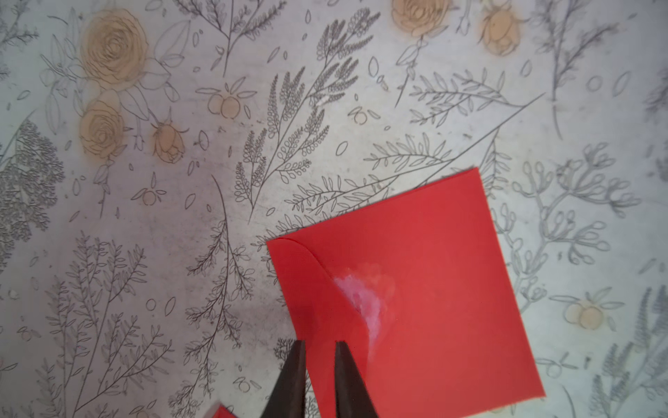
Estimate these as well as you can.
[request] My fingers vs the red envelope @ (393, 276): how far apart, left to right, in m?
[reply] 0.033 m right or so.
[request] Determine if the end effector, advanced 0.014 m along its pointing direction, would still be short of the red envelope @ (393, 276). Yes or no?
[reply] Yes
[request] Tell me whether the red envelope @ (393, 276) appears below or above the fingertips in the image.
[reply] In the image, the red envelope @ (393, 276) is above the fingertips.
